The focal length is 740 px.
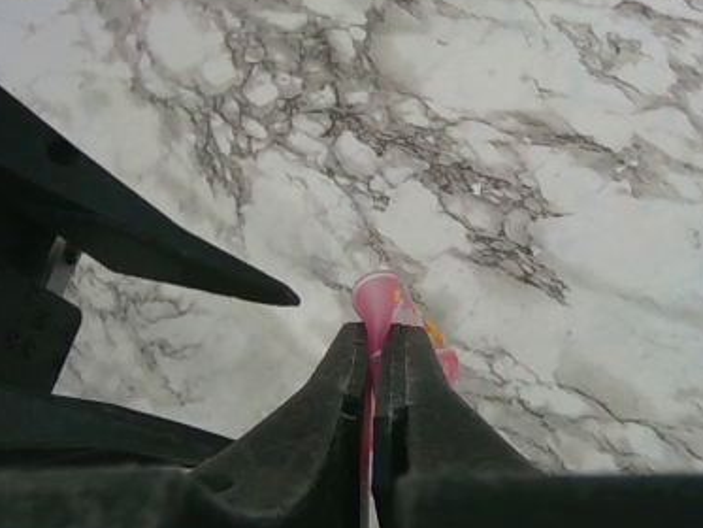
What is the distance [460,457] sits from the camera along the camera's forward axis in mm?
82

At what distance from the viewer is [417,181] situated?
455mm

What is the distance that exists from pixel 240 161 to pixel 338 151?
6.6 centimetres

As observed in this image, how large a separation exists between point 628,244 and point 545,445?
0.125 m

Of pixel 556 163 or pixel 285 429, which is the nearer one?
pixel 285 429

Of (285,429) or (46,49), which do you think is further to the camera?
(46,49)

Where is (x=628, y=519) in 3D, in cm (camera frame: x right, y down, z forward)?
(1.3, 1.2, 3.3)

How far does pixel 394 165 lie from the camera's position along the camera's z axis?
46.5 cm

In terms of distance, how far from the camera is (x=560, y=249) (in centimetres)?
41.2

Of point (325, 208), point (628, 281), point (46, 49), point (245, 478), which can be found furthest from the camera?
point (46, 49)

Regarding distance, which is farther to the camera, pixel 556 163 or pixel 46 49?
pixel 46 49

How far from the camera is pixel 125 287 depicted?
0.461m

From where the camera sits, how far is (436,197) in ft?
1.466

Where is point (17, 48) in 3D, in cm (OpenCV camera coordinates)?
(-25.9, -16.9, 59.5)

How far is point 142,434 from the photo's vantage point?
0.207 metres

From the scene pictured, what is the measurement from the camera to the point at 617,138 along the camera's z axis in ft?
1.448

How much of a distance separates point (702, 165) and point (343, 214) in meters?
0.216

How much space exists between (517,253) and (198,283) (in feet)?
0.743

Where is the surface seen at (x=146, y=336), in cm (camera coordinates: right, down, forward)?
(-11.8, 4.2, 44.0)

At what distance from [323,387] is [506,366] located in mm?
293

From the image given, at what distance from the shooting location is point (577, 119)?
1.489 ft

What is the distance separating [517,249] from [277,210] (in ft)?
0.492

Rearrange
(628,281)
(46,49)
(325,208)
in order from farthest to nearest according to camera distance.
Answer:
(46,49)
(325,208)
(628,281)
